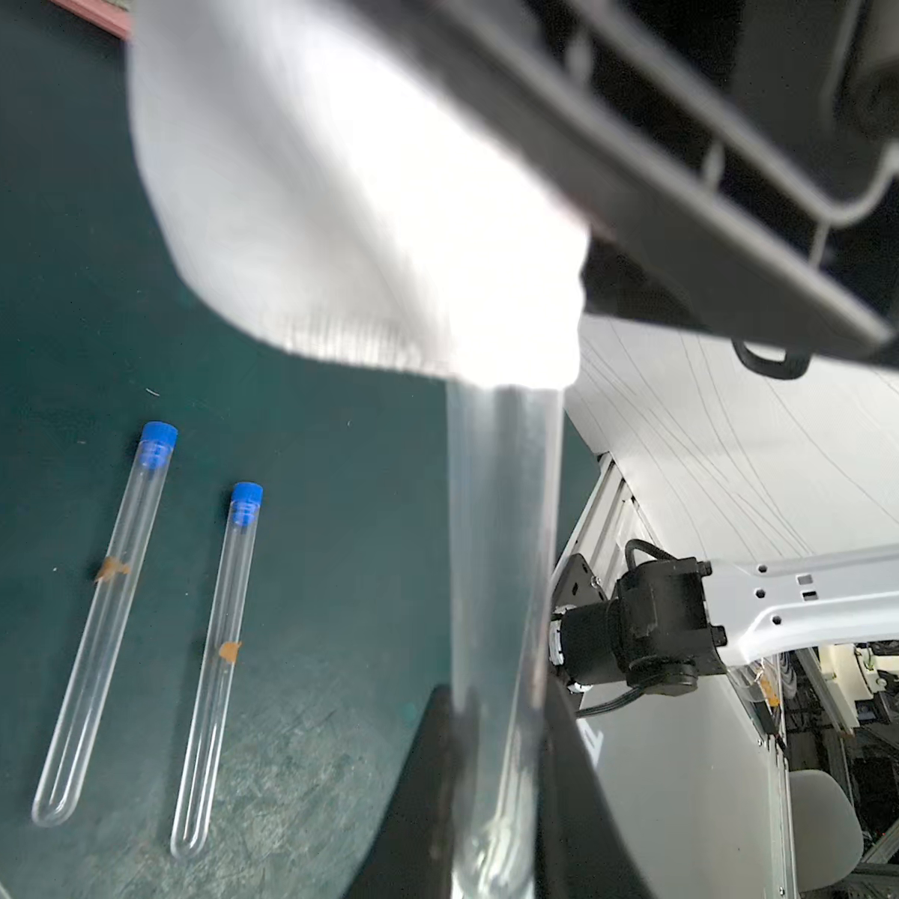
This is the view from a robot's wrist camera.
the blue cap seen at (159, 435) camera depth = 257 mm
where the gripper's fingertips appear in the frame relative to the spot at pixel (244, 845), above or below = above
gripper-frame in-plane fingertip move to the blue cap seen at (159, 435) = left by 168 mm and down by 28 mm
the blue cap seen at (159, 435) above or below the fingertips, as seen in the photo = above
